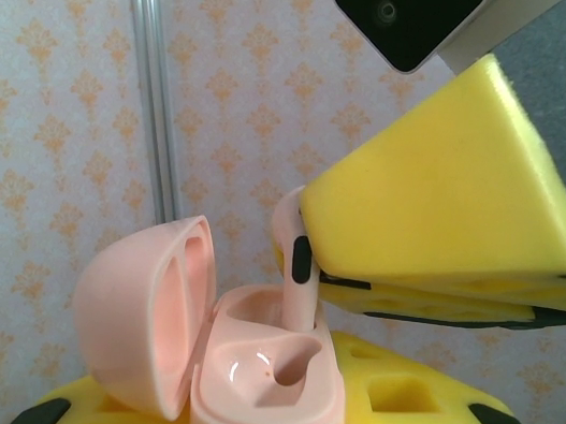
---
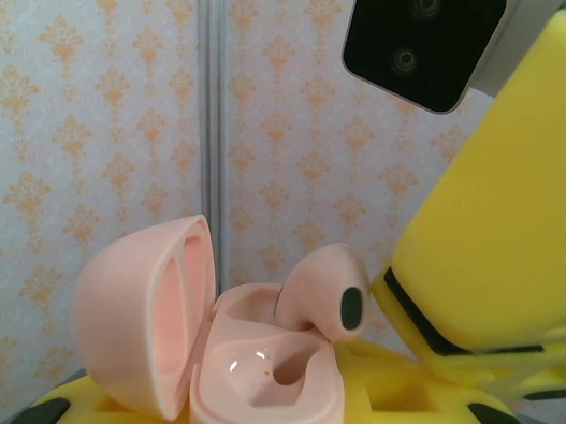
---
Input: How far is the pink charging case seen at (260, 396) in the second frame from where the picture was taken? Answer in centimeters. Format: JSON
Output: {"answer_cm": 5.7}
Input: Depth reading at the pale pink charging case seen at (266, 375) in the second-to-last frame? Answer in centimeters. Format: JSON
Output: {"answer_cm": 6.2}
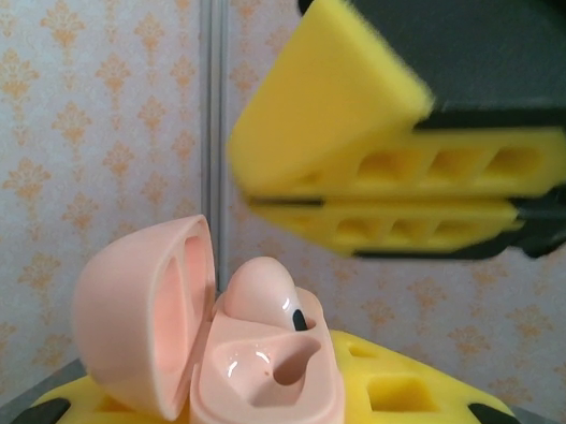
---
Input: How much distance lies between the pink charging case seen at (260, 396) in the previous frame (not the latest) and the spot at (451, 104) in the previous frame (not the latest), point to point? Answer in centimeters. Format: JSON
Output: {"answer_cm": 11.1}
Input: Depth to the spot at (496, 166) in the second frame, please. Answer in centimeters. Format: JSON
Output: {"answer_cm": 5.1}
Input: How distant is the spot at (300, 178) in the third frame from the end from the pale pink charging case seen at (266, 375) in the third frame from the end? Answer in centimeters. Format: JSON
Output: {"answer_cm": 62.8}
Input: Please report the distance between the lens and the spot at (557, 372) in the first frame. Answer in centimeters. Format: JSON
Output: {"answer_cm": 62.6}
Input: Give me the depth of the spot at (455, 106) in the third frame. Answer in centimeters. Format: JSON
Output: {"answer_cm": 6.3}
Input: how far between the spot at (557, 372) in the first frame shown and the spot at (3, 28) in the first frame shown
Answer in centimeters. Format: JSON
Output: {"answer_cm": 86.5}
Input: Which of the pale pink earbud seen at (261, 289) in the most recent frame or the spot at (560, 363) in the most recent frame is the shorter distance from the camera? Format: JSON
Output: {"answer": "pale pink earbud seen at (261, 289) in the most recent frame"}
